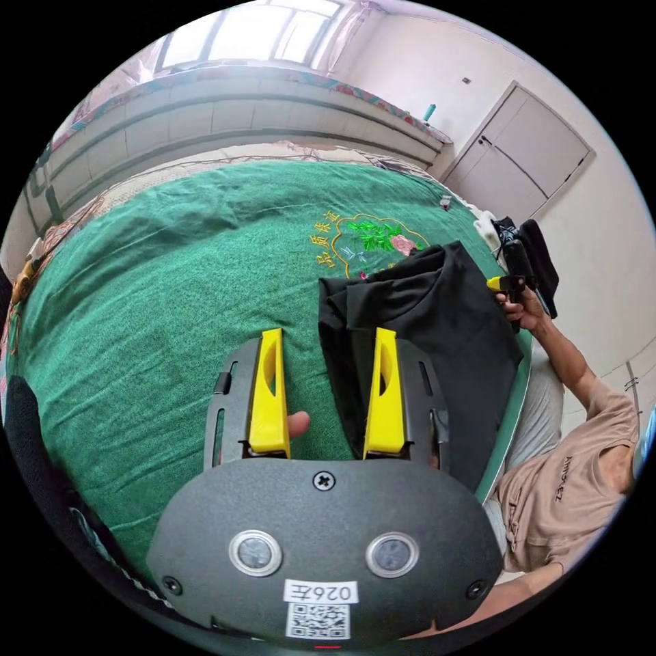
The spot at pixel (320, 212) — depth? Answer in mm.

324 mm

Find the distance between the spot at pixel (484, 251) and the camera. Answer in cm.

56.6 cm

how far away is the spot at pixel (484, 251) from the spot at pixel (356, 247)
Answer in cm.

63.0 cm

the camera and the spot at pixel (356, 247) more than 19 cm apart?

Yes

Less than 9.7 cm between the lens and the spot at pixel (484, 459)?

No

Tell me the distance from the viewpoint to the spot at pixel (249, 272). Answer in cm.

22.5 cm

